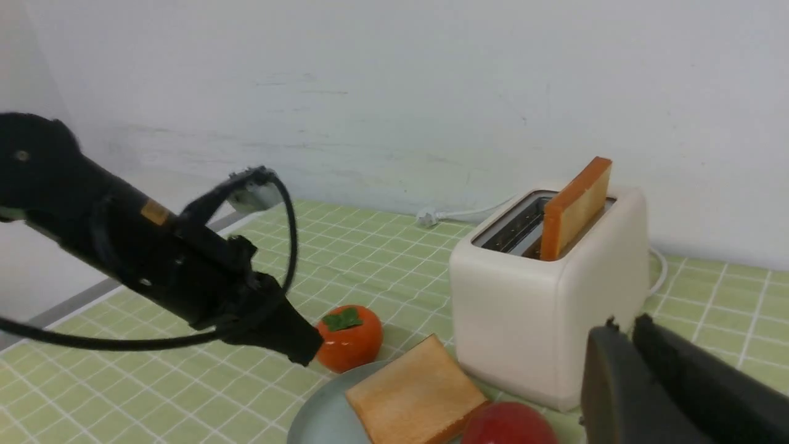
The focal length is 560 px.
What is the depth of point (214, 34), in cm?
121.5
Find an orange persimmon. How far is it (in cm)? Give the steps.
Location: (349, 335)
Endpoints: (336, 307), (358, 366)
Apparent size = sqrt((358 - 336)^2 + (366 - 307)^2) = 63 px
Real size ≈ 7.7 cm
Distance = focal length * real size / apparent size = 560 * 7.7 / 63 = 68.4 cm
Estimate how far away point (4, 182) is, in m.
0.328
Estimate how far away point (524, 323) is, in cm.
50.4
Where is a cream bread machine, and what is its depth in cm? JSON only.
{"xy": [524, 308], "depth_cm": 49.8}
